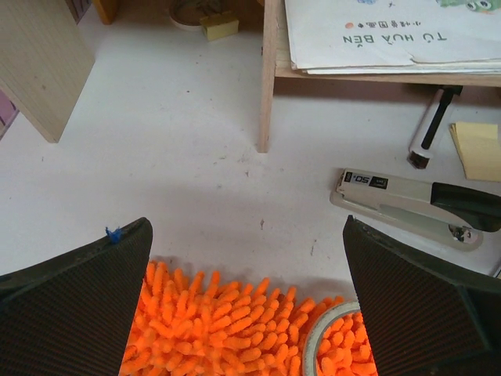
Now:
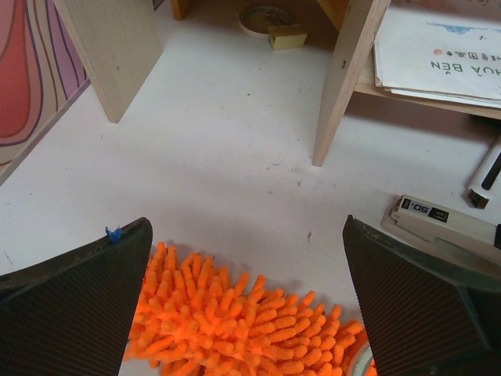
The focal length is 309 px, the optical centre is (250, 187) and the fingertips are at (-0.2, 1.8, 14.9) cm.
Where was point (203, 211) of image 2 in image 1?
[154, 217]
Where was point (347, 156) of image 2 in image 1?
[290, 138]
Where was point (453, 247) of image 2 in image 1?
[397, 210]
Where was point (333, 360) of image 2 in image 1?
[289, 340]
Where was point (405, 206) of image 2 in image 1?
[348, 179]
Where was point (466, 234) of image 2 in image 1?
[406, 197]
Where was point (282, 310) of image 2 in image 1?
[237, 302]
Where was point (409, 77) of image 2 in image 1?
[322, 55]
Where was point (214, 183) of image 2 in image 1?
[163, 187]
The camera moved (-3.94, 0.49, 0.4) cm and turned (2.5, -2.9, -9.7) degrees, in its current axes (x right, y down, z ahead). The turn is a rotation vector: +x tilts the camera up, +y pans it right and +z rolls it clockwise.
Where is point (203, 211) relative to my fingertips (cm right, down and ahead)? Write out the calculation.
In image 1: (154, 217)
Lens distortion: small
With the camera's turn undone = (154, 217) rotated by (-2.5, 2.9, 9.7) degrees = (166, 215)
Shift in x = 166 - 203 = -37 px
Pixels from centre = 166 - 250 = -84 px
Depth = (focal length × move right - pixels from centre × move ahead) / shift = (309 × (-3.94) - (-84) × 0.4) / (-37) = (-1217.46 - (-33.6)) / (-37) = -1183.86 / (-37) = 32.0 cm
Right of the camera = (x - centre x) × depth / focal length = (203 - 250) × 32.0 / 309 = -4.9 cm
Down from the camera = (y - centre y) × depth / focal length = (211 - 187) × 32.0 / 309 = 2.5 cm
Offset = (right, down, depth) - fingertips = (-4.9, 2.5, 32.0) - (-0.2, 1.8, 14.9) = (-4.7, 0.7, 17.1) cm
Would closing now pinch that exact spot? no
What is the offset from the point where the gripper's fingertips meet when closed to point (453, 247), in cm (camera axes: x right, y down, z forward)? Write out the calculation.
In image 1: (397, 210)
Lens distortion: small
With the camera's turn undone = (397, 210) rotated by (-2.5, 2.9, 9.7) degrees = (410, 251)
Shift in x = 410 - 453 = -43 px
Pixels from centre = 410 - 250 = 160 px
Depth = (focal length × move right - pixels from centre × move ahead) / shift = (309 × (-3.94) - 160 × 0.4) / (-43) = (-1217.46 - 64) / (-43) = -1281.46 / (-43) = 29.8 cm
Right of the camera ≈ 19.9 cm
Down from the camera ≈ 5.8 cm
Offset = (right, down, depth) - fingertips = (19.9, 5.8, 29.8) - (-0.2, 1.8, 14.9) = (20.1, 4.0, 14.9) cm
Would closing now pinch that exact spot? no
